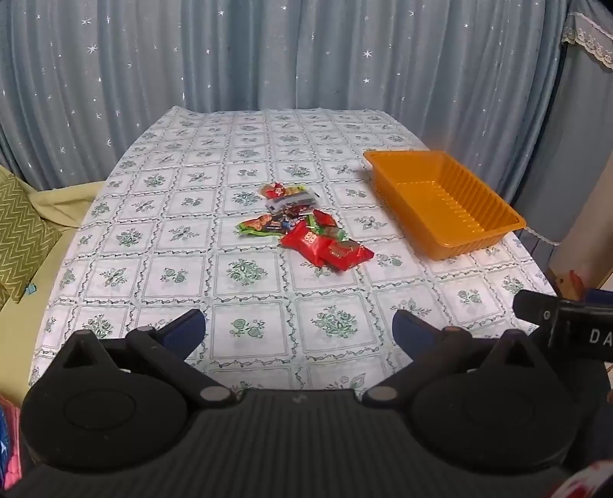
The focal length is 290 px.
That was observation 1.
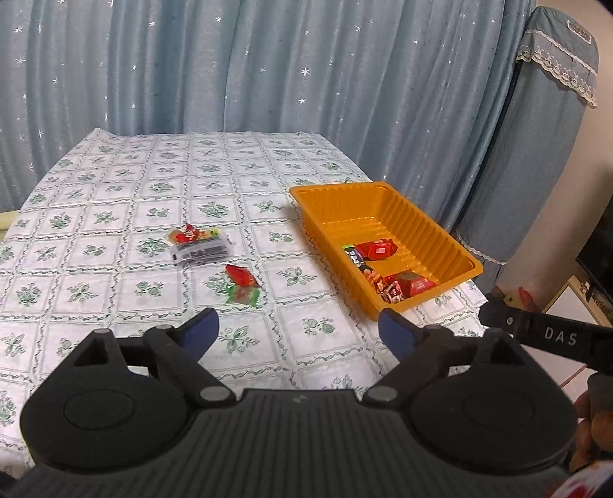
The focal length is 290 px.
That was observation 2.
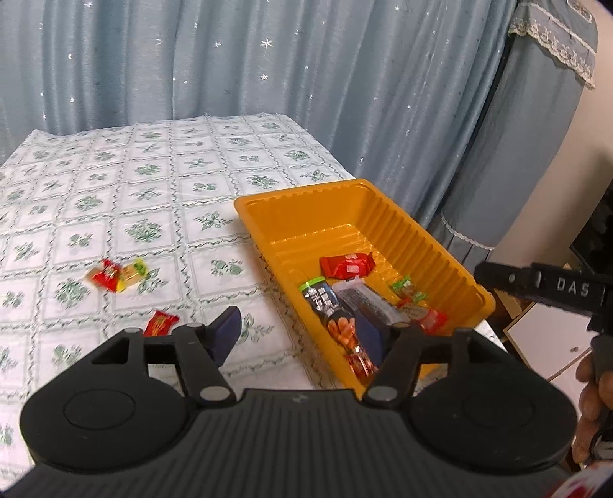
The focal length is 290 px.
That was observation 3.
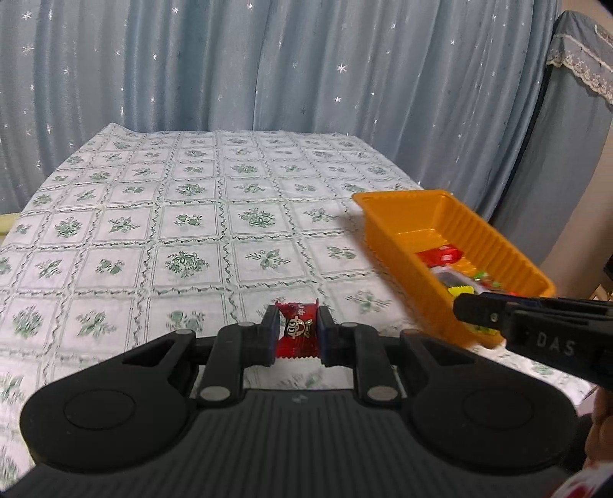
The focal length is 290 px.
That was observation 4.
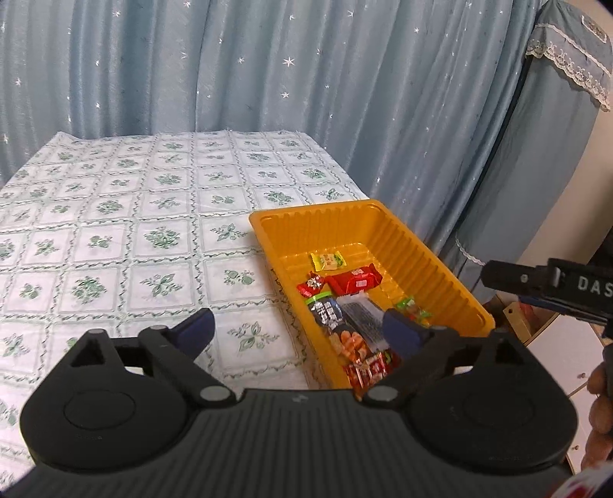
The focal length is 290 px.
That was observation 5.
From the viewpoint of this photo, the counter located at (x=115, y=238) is 36.5 centimeters away.
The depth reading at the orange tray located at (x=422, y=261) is 36.8 centimeters.
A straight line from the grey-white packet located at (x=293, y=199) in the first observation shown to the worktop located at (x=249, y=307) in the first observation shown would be 20.8 centimeters long.
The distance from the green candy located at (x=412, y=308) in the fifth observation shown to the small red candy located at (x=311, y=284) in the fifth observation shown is 13.7 centimeters.
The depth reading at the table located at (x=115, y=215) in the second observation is 43.7 centimeters.
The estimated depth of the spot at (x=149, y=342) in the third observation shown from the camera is 8.4 centimeters.
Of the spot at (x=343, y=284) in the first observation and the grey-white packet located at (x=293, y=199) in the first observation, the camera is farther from the grey-white packet located at (x=293, y=199) in the first observation.
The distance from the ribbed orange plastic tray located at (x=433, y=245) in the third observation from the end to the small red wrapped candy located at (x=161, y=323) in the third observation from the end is 32.9 centimeters.
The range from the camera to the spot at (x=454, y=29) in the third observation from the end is 80.2 centimeters.
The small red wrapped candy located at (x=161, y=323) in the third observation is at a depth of 25.1 centimeters.
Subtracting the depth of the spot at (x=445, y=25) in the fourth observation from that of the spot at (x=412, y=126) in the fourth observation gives 28.0 centimeters.
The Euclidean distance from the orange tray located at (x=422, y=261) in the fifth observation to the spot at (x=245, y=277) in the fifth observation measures 24.0 centimeters.
